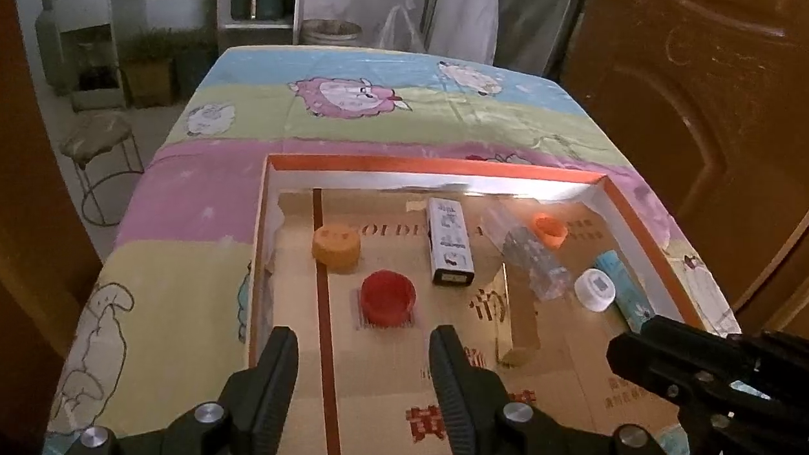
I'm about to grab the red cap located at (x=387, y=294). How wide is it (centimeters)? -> 3.0
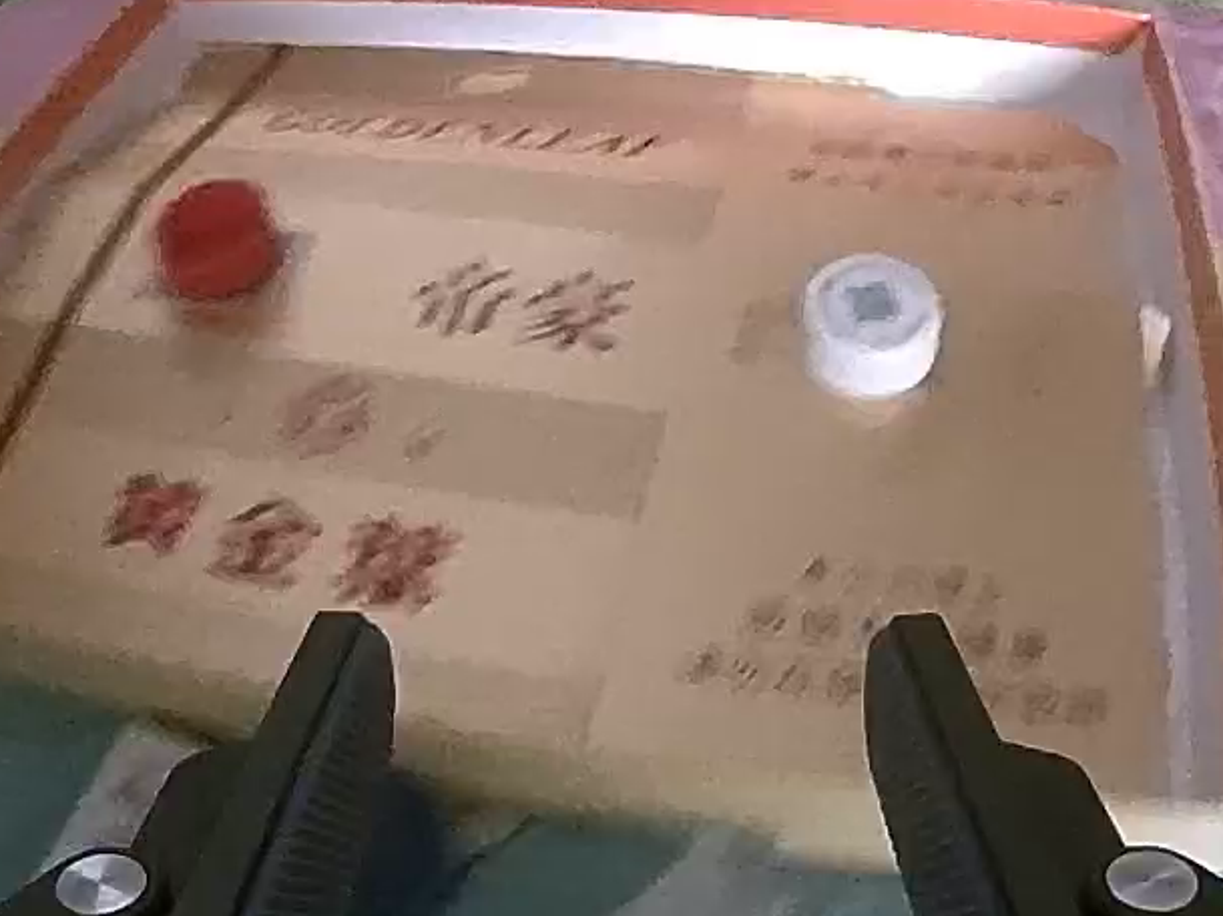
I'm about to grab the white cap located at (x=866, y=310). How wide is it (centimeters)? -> 2.9
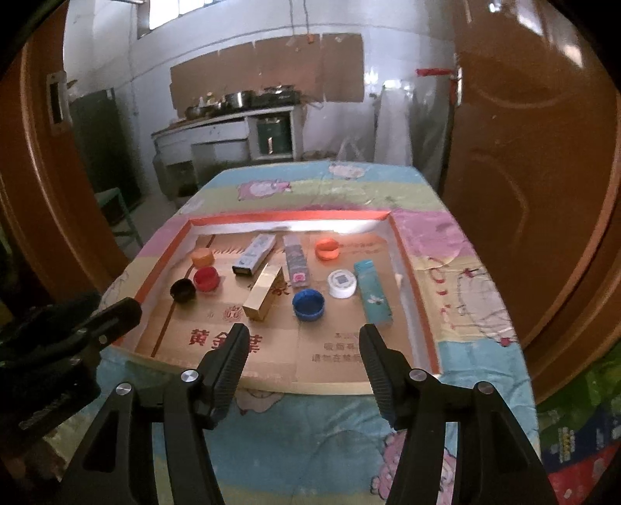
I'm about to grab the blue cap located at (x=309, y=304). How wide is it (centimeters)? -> 3.0
